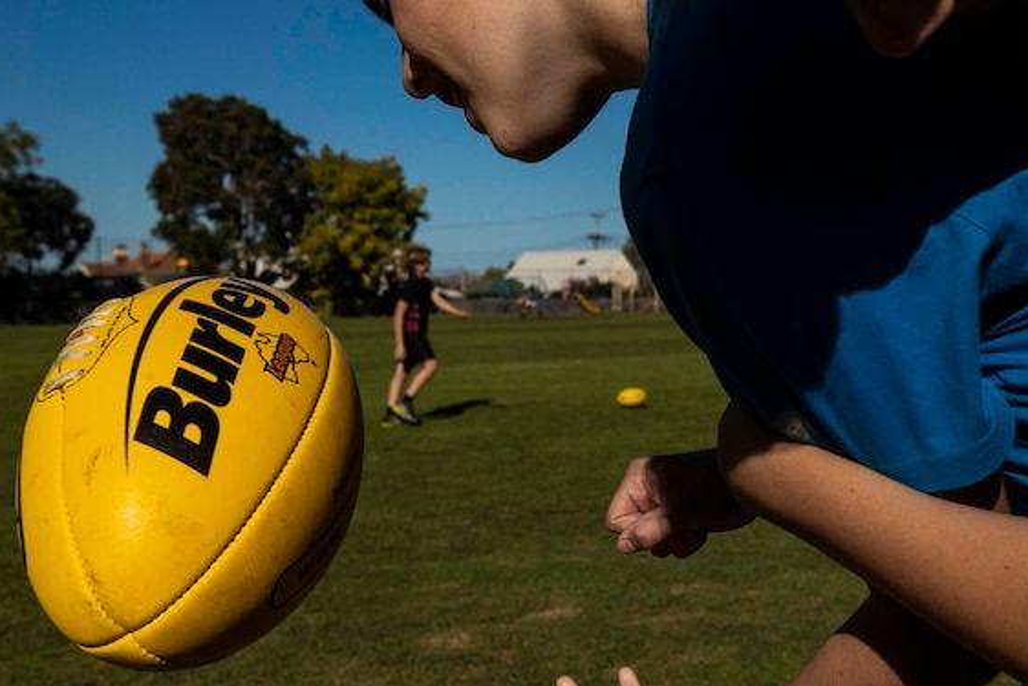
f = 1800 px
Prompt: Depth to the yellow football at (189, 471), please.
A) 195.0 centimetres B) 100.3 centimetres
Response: B

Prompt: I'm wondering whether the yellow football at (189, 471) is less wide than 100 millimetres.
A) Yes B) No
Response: B

